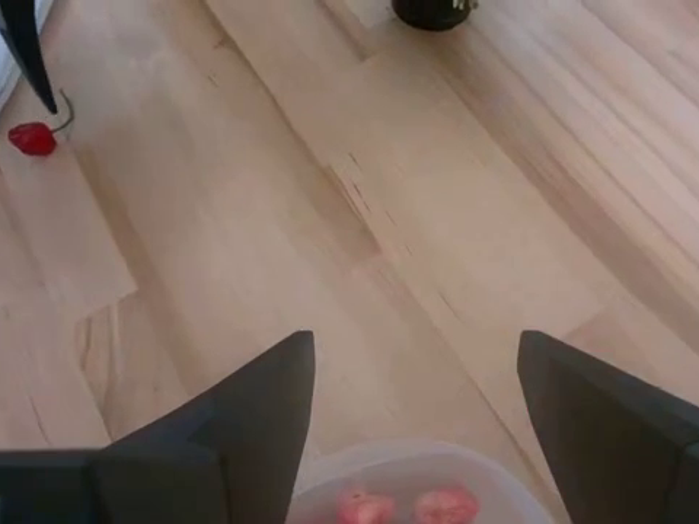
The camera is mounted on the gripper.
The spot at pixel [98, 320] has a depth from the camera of 292 millimetres.
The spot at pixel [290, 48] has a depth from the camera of 368 millimetres.
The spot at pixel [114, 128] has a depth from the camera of 346 millimetres.
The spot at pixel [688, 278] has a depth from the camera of 281 millimetres.
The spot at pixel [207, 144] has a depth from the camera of 337 millimetres.
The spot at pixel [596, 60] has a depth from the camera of 350 millimetres.
